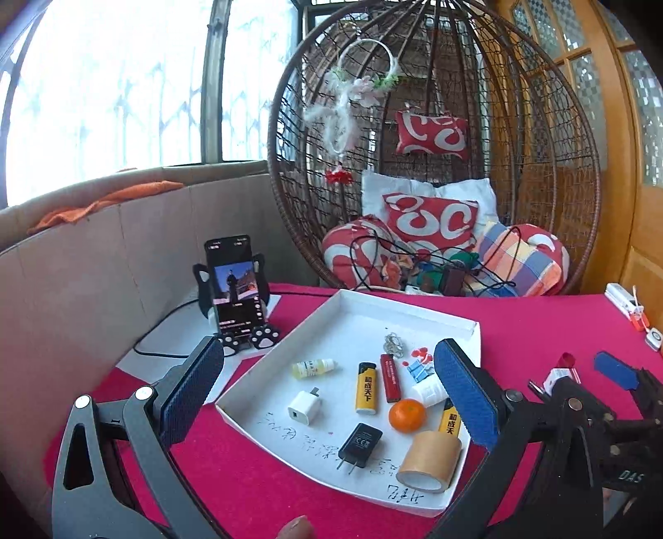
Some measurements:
Distance of the white cardboard tray at pixel [356, 307] from the lens?
[a] 2.999 metres
[b] 1.592 metres
[c] 0.845 metres
[d] 0.449 metres
[d]
Distance of the white pill bottle at pixel [428, 390] from the lens?
[a] 0.251 metres
[b] 0.891 metres
[c] 0.383 metres
[d] 0.584 metres
[a]
Distance of the black plug adapter at pixel [361, 445] from the lens?
[a] 0.097 metres
[b] 0.204 metres
[b]
Distance of the white charger cube at pixel [303, 407] from the lens?
[a] 0.524 metres
[b] 0.241 metres
[b]
Distance of the yellow lighter at pixel [366, 388] from the lens?
[a] 0.473 metres
[b] 0.281 metres
[b]
Distance of the metal keychain charm at pixel [394, 344] from the lens?
[a] 0.087 metres
[b] 0.175 metres
[c] 0.353 metres
[d] 0.710 metres
[c]
